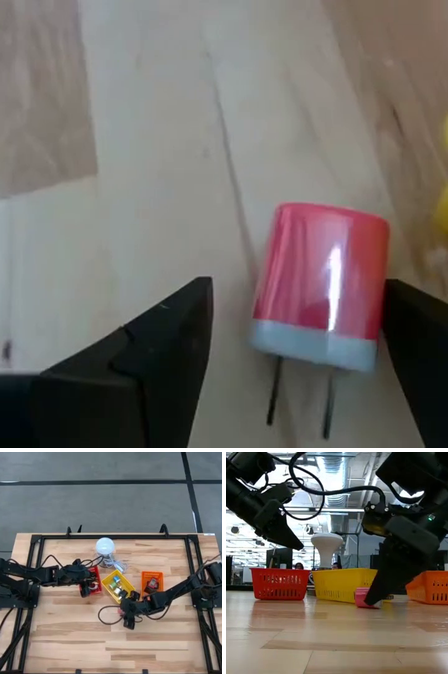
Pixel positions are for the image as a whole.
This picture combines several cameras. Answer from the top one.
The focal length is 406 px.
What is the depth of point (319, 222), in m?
0.094
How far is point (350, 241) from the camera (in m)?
0.093
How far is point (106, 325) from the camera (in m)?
0.117
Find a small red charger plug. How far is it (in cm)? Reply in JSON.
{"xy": [321, 286], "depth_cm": 9.0}
